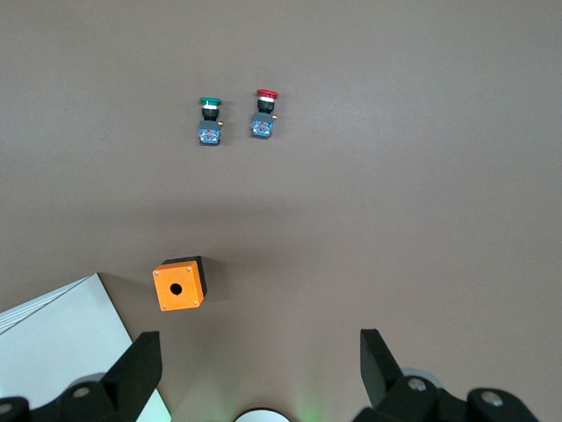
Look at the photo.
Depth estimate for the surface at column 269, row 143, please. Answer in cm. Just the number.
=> 62.1
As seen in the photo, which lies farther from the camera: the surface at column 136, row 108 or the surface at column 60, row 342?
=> surface at column 136, row 108
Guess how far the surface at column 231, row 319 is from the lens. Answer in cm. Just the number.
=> 68.5
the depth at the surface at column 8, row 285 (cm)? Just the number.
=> 68.1
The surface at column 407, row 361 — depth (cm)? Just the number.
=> 69.2
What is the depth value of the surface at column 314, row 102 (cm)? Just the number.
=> 60.6
